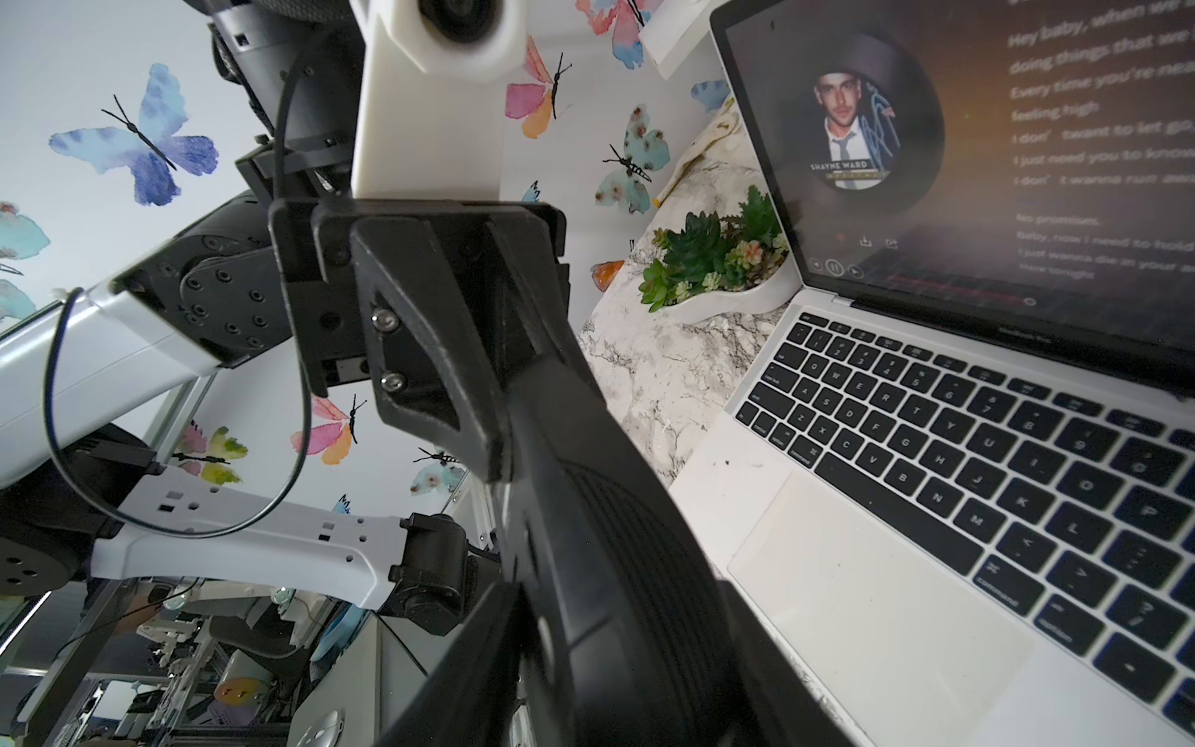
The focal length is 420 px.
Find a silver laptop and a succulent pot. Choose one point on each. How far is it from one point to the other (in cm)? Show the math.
Silver laptop: pixel (906, 614), depth ≈ 22.0 cm
Succulent pot: pixel (717, 266), depth ≈ 37.6 cm
Offset in the image plane ≈ 21.5 cm
Depth offset = 37.6 - 22.0 = 15.6 cm
Total distance = √(offset in the image plane² + depth offset²) = √(21.5² + 15.6²) = 26.6 cm
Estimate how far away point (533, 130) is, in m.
0.596
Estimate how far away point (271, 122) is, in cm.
15.7
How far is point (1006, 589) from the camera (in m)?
0.197
